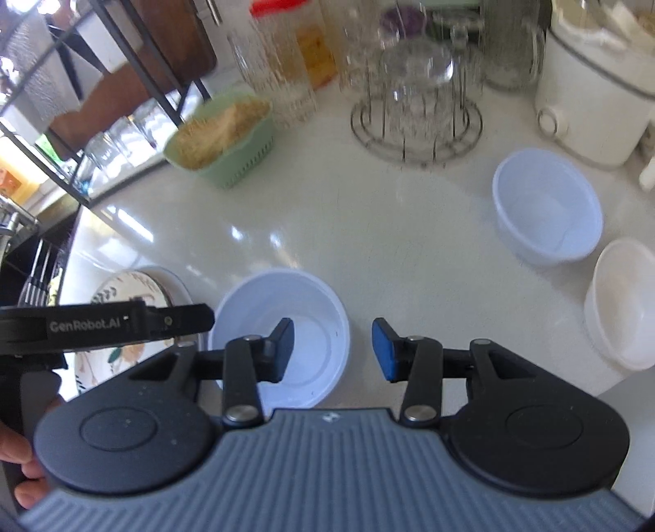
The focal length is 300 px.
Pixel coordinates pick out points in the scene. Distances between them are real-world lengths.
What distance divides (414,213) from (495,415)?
262mm

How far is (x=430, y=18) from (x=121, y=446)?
1.313 ft

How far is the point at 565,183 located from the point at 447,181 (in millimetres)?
136

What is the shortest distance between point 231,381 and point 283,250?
9.67 inches

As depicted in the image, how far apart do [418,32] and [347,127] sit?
0.522 ft

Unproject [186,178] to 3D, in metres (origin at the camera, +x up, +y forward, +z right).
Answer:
(0.109, 0.403, -0.216)

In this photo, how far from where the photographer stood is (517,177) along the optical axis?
0.839 ft

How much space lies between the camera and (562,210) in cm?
24.5

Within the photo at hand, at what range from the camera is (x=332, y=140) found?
0.365 metres

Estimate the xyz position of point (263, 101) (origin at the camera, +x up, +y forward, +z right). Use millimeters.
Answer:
(178, 318, -80)

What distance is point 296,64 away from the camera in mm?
351

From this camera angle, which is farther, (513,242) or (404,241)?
(404,241)

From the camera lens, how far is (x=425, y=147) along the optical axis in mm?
326

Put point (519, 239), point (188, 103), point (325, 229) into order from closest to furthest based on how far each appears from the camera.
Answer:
point (519, 239) < point (325, 229) < point (188, 103)

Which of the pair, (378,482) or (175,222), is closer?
(378,482)

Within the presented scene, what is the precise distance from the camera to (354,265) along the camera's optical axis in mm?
284

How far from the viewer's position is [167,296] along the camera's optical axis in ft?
0.839

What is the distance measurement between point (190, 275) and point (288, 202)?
0.144m

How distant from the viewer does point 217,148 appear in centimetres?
31.8

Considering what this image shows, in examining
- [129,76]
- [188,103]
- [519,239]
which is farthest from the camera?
[188,103]

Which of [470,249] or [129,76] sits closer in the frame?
[470,249]

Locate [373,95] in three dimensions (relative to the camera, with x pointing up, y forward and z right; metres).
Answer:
(0.226, 0.389, 0.063)

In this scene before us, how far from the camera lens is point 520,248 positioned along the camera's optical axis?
229mm
